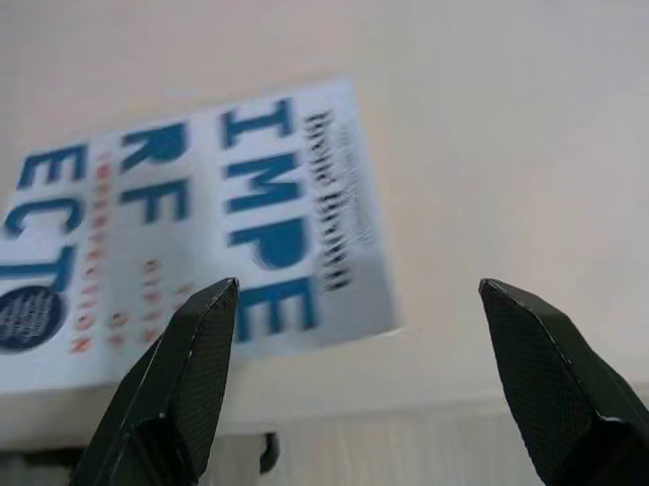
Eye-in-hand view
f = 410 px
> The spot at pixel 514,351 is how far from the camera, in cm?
9.1 centimeters
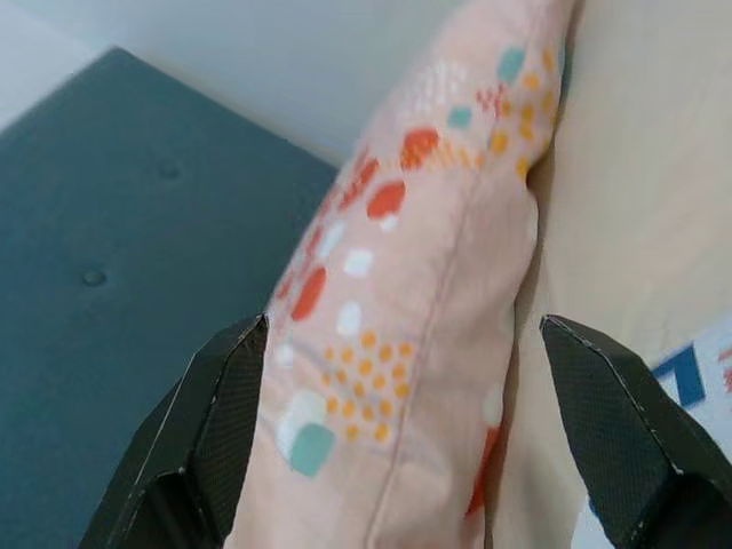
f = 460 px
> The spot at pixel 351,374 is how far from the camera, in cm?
24.0 centimeters
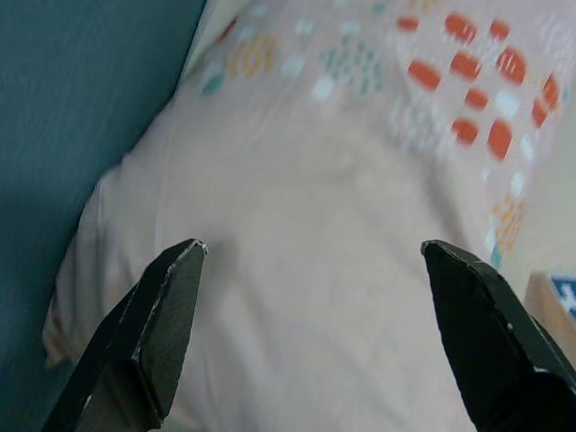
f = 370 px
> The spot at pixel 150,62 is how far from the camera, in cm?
32.2 centimeters
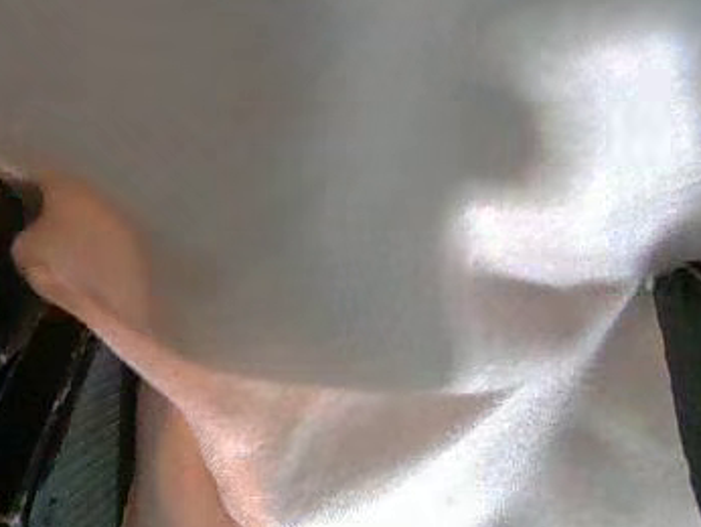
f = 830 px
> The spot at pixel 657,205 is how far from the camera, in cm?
9.5 centimeters
